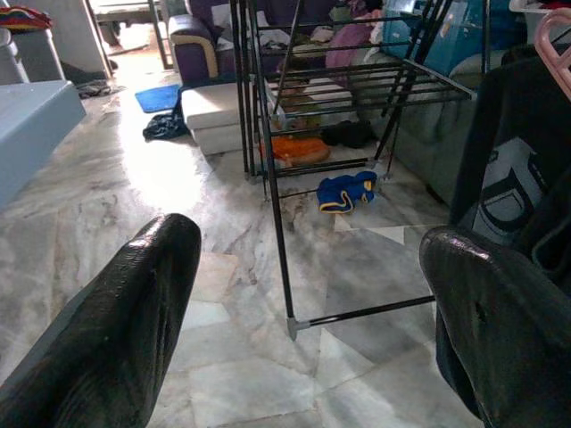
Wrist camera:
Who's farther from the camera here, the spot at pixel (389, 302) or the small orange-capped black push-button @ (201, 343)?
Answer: not found
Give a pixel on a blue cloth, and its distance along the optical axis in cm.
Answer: (346, 192), 139cm
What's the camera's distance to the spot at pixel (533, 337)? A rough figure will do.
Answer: 6cm
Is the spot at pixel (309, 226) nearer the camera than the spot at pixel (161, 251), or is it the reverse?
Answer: the spot at pixel (161, 251)
